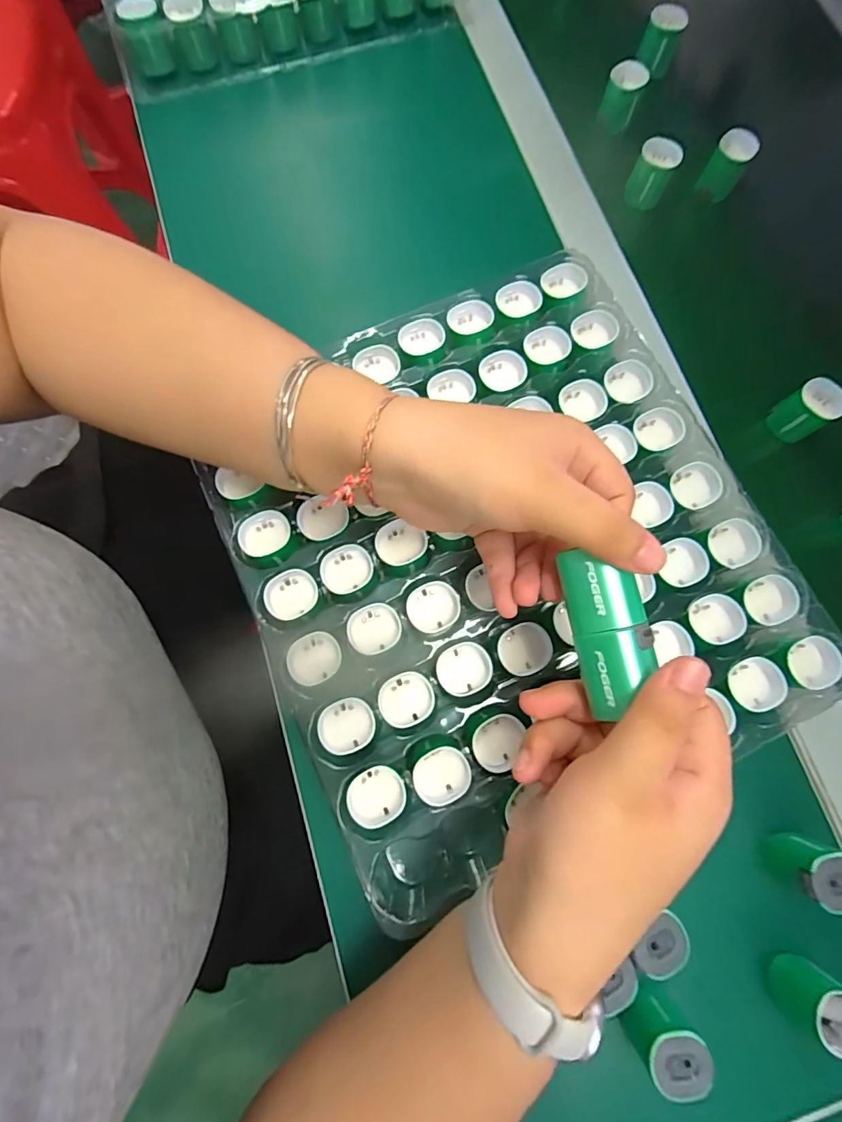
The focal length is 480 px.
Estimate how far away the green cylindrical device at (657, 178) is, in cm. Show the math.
Opposite edges: (671, 138), (630, 207)
Actual span ≈ 6.3 cm
Apparent span = √((671 − 630)² + (207 − 138)²) = 80 px
Distance = focal length × actual span / apparent span = 480 × 6.3 / 80 = 37.8 cm
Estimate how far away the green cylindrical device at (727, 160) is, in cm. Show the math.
Opposite edges: (749, 129), (703, 196)
Actual span ≈ 6.5 cm
Apparent span = √((749 − 703)² + (196 − 129)²) = 81 px
Distance = focal length × actual span / apparent span = 480 × 6.5 / 81 = 38.5 cm
